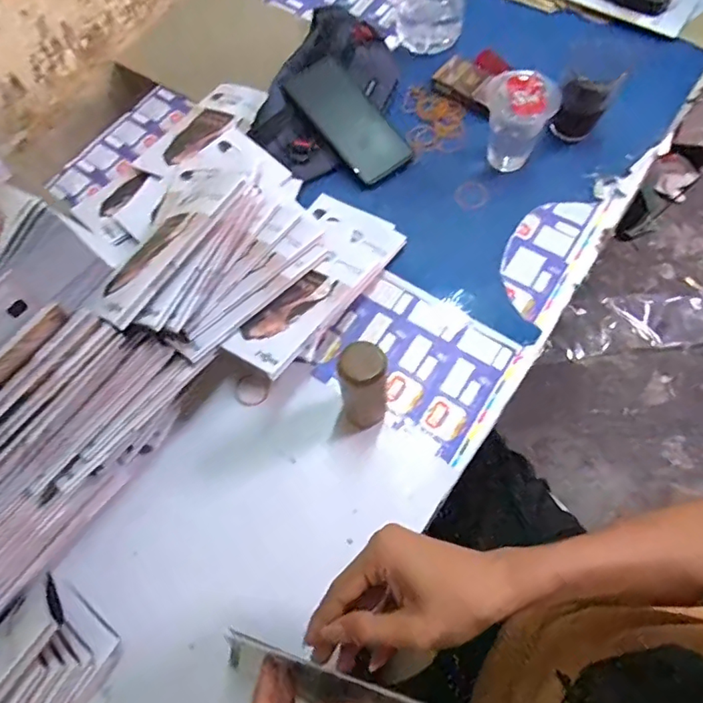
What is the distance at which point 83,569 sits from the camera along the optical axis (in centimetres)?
44.7

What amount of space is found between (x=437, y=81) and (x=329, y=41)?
5.62 inches

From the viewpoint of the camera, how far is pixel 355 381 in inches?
15.91

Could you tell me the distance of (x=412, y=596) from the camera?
1.025ft

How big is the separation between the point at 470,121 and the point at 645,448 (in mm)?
1055

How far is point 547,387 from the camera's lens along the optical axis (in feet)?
4.538

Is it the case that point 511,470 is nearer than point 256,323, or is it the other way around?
point 256,323

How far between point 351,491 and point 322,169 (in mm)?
367

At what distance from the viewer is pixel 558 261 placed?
0.546 m

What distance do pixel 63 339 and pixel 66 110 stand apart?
0.460 m

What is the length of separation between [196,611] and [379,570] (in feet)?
0.683

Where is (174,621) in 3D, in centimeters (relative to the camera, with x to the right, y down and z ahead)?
(-14.9, 22.8, 43.4)

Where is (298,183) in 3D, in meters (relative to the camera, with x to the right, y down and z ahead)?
(-0.061, -0.193, 0.589)

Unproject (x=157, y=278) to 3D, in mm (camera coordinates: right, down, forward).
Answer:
(-163, -61, 432)

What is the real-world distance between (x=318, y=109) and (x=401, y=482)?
0.445 metres

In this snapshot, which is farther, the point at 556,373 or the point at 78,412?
the point at 556,373

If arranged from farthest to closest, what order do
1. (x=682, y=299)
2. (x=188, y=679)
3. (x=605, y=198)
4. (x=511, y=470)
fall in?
(x=682, y=299) → (x=511, y=470) → (x=605, y=198) → (x=188, y=679)

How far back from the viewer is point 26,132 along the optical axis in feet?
2.164

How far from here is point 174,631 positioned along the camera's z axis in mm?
430

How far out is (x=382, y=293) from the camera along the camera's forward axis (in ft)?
1.810

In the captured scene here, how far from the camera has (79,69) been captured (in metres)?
0.675

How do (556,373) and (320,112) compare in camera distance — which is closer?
(320,112)

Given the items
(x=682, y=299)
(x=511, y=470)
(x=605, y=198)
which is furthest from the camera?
(x=682, y=299)
